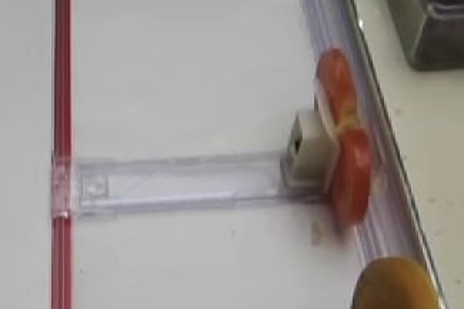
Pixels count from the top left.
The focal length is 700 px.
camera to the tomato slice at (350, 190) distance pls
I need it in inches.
13.1 in
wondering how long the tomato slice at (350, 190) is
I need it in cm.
4.8 cm
